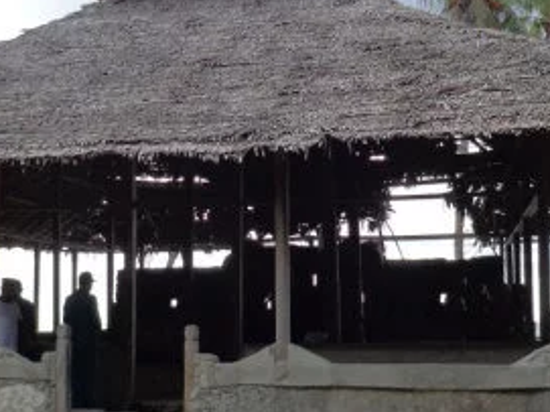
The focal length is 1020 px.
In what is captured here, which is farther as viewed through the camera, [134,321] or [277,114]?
[134,321]

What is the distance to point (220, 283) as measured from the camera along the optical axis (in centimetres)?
1380

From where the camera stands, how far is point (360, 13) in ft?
41.0

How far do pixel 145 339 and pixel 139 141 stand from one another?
15.9ft

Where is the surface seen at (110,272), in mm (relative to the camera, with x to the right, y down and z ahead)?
(-2353, 957, 14513)

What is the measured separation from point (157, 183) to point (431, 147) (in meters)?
4.14

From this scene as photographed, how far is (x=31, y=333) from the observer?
39.8 ft

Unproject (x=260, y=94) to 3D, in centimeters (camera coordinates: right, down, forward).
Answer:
(-15, -113, 1032)

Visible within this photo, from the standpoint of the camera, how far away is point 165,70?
11.5 m

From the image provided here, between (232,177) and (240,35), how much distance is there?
7.63ft

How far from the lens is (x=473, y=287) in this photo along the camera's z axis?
14.1 m

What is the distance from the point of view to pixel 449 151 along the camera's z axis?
12.4m

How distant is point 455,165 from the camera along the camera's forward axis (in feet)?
42.2

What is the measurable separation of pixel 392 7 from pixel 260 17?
1670 mm

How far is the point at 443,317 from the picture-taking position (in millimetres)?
14048

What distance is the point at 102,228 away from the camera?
16.7m

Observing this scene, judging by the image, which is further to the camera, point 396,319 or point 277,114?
point 396,319

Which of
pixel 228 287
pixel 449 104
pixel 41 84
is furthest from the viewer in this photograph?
pixel 228 287

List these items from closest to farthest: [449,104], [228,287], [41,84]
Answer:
[449,104] → [41,84] → [228,287]

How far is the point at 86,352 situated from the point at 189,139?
3.43 meters

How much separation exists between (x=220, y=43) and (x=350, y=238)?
11.7 ft

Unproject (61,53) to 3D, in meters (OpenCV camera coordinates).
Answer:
(-2.65, -1.89, 12.59)

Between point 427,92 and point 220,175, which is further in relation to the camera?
point 220,175
